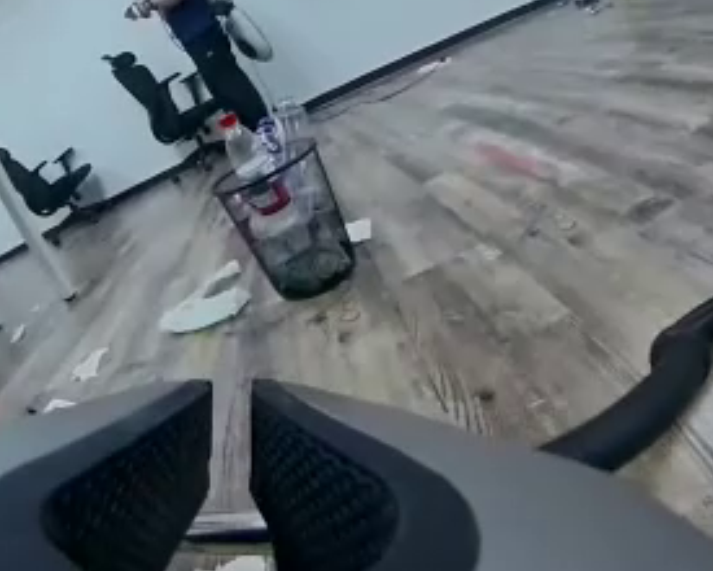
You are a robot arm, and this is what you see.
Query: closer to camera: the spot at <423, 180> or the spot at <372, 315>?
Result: The spot at <372, 315>.
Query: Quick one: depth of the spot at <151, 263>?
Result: 1.34 m.
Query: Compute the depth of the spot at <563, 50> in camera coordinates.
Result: 1.55 m.
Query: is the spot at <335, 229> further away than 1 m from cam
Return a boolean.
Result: False
